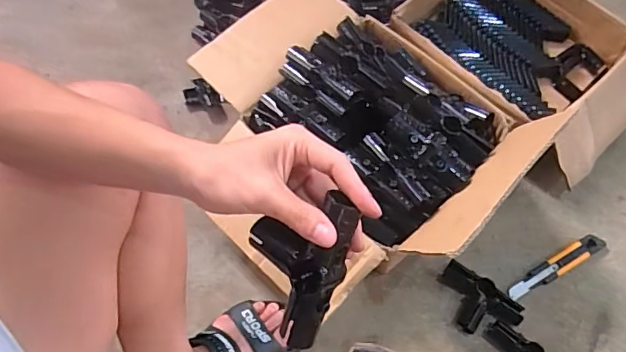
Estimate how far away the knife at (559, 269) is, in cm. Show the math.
Edges: (509, 296), (600, 238)
True span across the view ≈ 17.5 cm
Apparent span = √((600 - 509)² + (296 - 238)²) = 108 px
Focal length ≈ 490 px
Distance = focal length × true span / apparent span = 490 × 17.5 / 108 = 79.4 cm
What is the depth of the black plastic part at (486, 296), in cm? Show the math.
Edges: (447, 264), (518, 325)
True span across the view ≈ 14.5 cm
Apparent span = √((518 - 447)² + (325 - 264)²) = 94 px
Distance = focal length × true span / apparent span = 490 × 14.5 / 94 = 75.6 cm
